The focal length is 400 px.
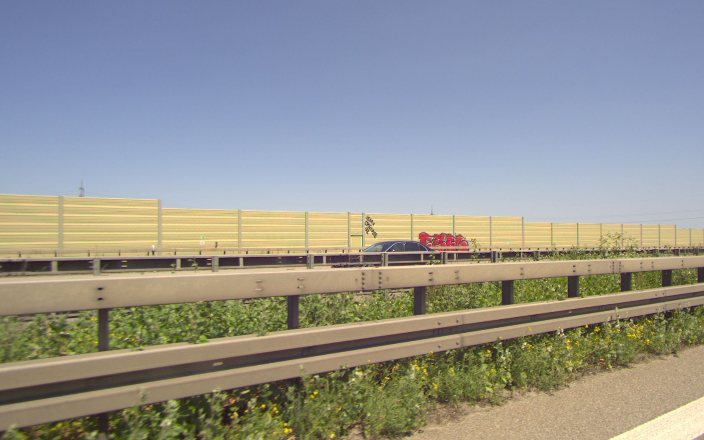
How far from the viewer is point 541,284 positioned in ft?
20.6

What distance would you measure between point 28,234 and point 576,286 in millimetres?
25953

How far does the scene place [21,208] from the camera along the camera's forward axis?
21343 mm

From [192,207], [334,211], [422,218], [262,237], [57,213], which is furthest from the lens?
[422,218]

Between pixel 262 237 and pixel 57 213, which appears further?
pixel 262 237

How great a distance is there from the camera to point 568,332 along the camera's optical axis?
464cm

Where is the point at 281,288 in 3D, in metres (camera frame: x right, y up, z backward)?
(-0.53, -0.50, -3.01)

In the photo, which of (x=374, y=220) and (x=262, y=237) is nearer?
(x=262, y=237)

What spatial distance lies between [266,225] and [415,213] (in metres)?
13.6

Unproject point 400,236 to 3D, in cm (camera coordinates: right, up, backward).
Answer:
(420, -136, -3445)

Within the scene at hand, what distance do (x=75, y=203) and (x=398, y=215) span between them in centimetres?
2297

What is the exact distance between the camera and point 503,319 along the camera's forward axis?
4074 millimetres

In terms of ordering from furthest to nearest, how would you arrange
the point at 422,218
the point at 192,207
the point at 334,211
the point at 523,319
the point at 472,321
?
the point at 422,218, the point at 334,211, the point at 192,207, the point at 523,319, the point at 472,321

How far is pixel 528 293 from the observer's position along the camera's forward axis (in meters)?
5.73

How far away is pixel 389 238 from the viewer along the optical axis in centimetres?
3391

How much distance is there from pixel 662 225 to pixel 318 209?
5620 centimetres

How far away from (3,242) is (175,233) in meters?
8.41

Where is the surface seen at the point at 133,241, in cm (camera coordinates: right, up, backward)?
(-1318, -124, -2408)

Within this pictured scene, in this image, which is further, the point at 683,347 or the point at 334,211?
the point at 334,211

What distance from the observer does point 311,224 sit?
3016 centimetres

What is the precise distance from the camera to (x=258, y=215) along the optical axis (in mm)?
28030

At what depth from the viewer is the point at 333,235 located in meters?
31.1

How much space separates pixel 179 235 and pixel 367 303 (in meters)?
23.5
